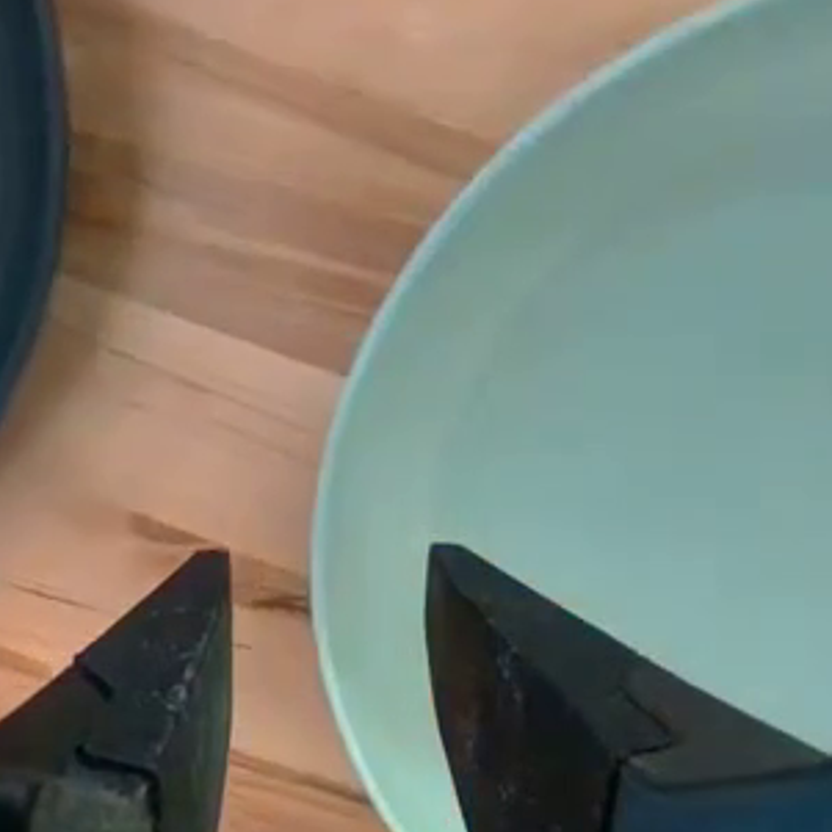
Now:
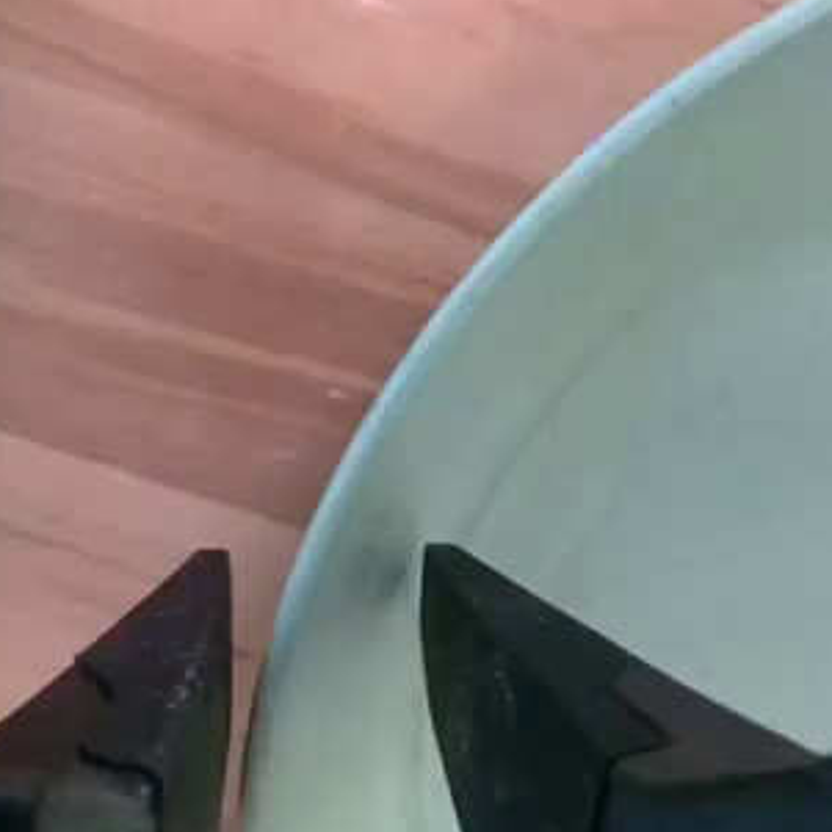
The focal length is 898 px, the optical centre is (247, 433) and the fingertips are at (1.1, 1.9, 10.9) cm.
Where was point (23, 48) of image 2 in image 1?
[200, 76]
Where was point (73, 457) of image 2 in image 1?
[223, 335]
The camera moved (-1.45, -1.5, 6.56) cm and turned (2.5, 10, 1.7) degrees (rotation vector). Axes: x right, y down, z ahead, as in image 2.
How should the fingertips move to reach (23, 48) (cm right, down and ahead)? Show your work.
Match in image 1: (200, 76)
Lens distortion: small
Corrected for the turn = (200, 76) rotated by (-2.5, -10, -1.7) degrees = (32, 116)
Parallax in y = 116 − 48 = 68 px
Pixels from centre = 116 − 433 = -317 px
Depth = (focal length × move down − pixels from centre × move ahead) ÷ parallax = (898 × (-1.5) − (-317) × 6.56) ÷ 68 = (-1347 − (-2079.52)) ÷ 68 = 732.52 ÷ 68 = 10.8 cm
Right of the camera = (x − centre x) × depth ÷ focal length = (23 − 247) × 10.8 ÷ 898 = -2.7 cm
Down from the camera = (y − centre y) × depth ÷ focal length = (48 − 433) × 10.8 ÷ 898 = -4.6 cm
Offset = (right, down, depth) − fingertips = (-2.7, -4.6, 10.8) − (1.1, 1.9, 10.9) = (-3.8, -6.5, -0.1) cm
Would the fingertips close on that exact spot? no
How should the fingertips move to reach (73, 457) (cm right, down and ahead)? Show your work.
Match in image 1: (223, 335)
Lens distortion: small
Corrected for the turn = (223, 335) rotated by (-2.5, -10, -1.7) degrees = (62, 376)
Parallax in y = 376 − 457 = -81 px
Pixels from centre = 376 − 433 = -57 px
Depth = (focal length × move down − pixels from centre × move ahead) ÷ parallax = (898 × (-1.5) − (-57) × 6.56) ÷ (-81) = (-1347 − (-373.92)) ÷ (-81) = -973.08 ÷ (-81) = 12.0 cm
Right of the camera = (x − centre x) × depth ÷ focal length = (73 − 247) × 12.0 ÷ 898 = -2.3 cm
Down from the camera = (y − centre y) × depth ÷ focal length = (457 − 433) × 12.0 ÷ 898 = 0.3 cm
Offset = (right, down, depth) − fingertips = (-2.3, 0.3, 12.0) − (1.1, 1.9, 10.9) = (-3.4, -1.6, 1.1) cm
Would the fingertips close on that exact spot? no
